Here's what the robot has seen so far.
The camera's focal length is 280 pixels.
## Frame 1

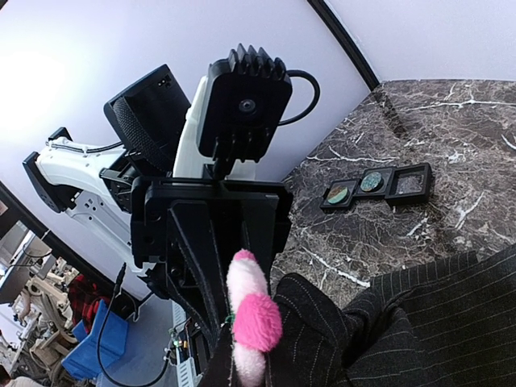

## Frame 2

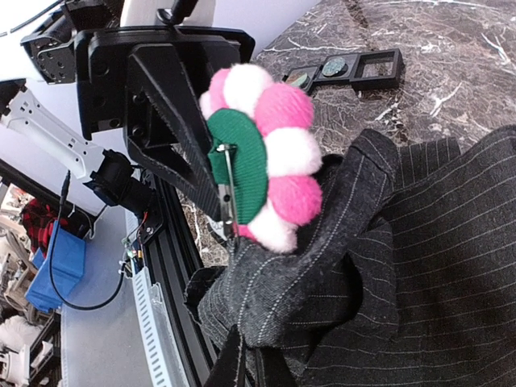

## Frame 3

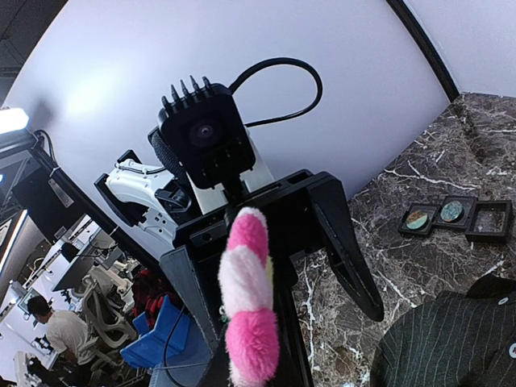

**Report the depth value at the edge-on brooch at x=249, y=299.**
60 millimetres

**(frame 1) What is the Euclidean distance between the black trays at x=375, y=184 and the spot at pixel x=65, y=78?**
740 millimetres

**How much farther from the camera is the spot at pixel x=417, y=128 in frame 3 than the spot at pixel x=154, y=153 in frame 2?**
506 millimetres

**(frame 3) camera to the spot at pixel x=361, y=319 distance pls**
395 millimetres

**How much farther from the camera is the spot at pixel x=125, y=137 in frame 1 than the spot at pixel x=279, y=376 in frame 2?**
167 millimetres

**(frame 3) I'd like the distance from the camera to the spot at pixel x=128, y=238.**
752 millimetres

